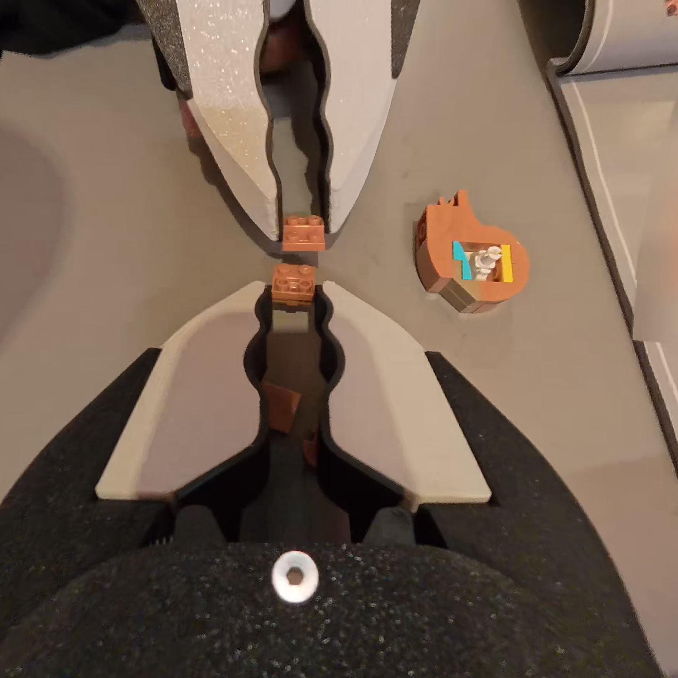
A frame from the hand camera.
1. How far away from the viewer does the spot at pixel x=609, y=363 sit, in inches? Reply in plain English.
The spot at pixel x=609, y=363 lies at roughly 6.5 inches from the camera.
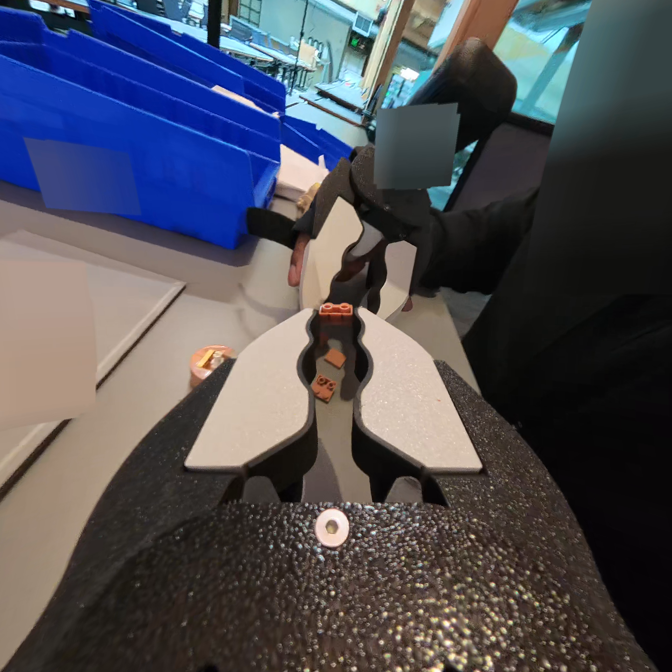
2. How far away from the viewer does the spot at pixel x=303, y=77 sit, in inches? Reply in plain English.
The spot at pixel x=303, y=77 lies at roughly 183.9 inches from the camera.
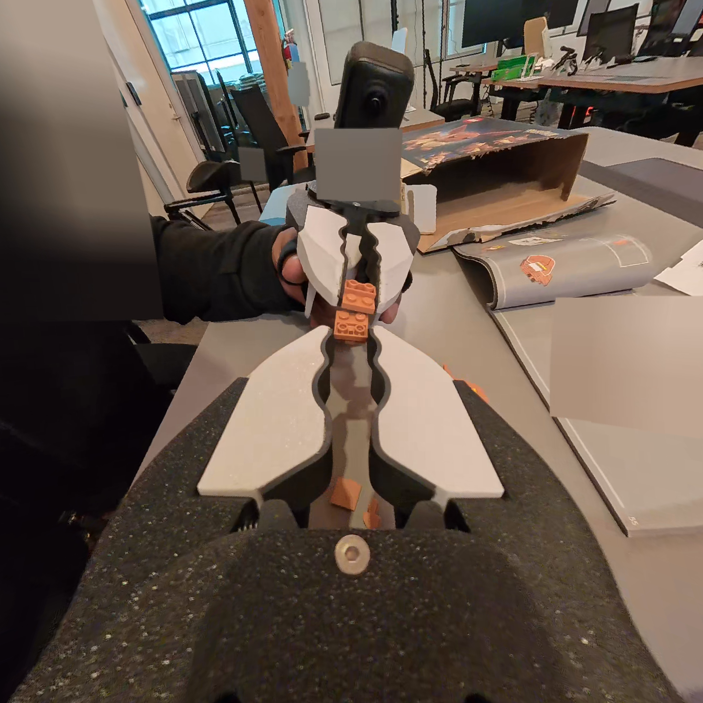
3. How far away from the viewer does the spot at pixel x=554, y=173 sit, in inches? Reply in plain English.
The spot at pixel x=554, y=173 lies at roughly 17.7 inches from the camera.
